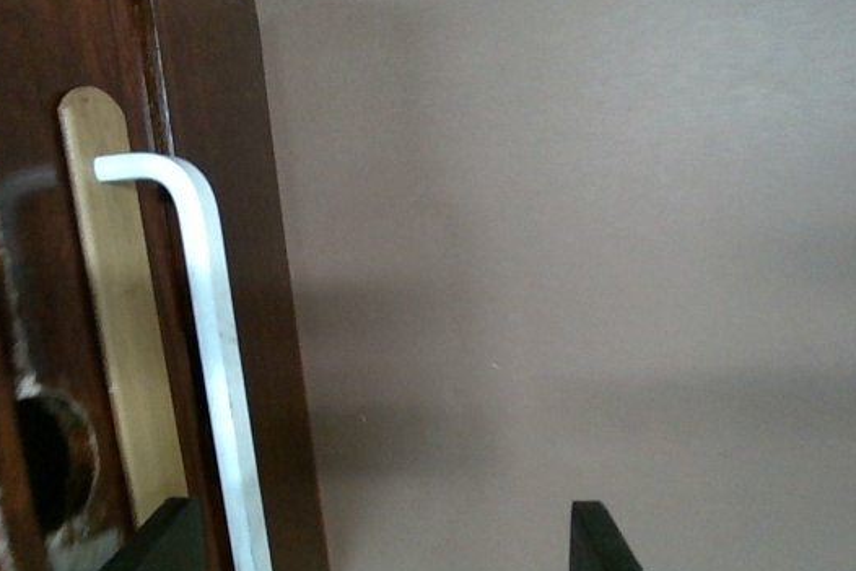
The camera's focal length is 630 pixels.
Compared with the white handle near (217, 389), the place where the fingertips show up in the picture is lower.
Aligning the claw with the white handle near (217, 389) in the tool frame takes 2.1 inches left and 1.3 inches up.
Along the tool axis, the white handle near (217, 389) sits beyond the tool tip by 1.2 inches.
